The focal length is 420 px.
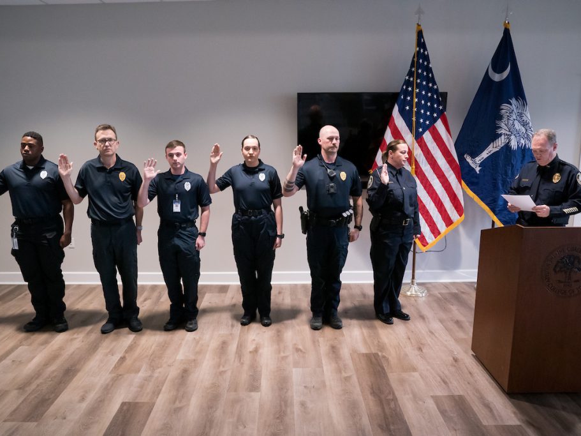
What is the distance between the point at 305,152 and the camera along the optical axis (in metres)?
4.24

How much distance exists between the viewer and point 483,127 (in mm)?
4117

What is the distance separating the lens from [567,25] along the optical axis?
4244 mm

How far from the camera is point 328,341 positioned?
3.23m

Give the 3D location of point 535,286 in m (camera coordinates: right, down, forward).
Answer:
(1.37, 0.38, 2.38)

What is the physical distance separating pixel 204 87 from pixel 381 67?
1823 mm

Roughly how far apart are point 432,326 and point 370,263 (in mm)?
1209

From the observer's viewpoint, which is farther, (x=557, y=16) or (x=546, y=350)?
(x=557, y=16)

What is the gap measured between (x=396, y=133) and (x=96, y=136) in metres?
2.67

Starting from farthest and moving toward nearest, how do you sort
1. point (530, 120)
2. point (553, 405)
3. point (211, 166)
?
point (530, 120), point (211, 166), point (553, 405)

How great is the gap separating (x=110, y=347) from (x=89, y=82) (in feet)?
8.94

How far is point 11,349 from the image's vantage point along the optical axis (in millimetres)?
3089

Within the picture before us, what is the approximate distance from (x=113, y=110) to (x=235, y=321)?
252cm

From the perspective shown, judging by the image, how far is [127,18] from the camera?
4.16 meters

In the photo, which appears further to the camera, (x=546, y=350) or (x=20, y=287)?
(x=20, y=287)

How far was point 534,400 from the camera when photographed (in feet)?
8.10

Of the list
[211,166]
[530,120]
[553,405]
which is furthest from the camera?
[530,120]

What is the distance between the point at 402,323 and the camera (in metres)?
3.57

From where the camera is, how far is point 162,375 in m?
2.75

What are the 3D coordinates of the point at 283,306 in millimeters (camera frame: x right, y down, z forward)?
(-68, 834, 3962)

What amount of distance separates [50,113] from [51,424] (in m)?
3.26

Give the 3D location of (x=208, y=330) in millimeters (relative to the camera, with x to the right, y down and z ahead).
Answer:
(-677, 922, 3420)

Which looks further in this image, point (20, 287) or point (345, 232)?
point (20, 287)
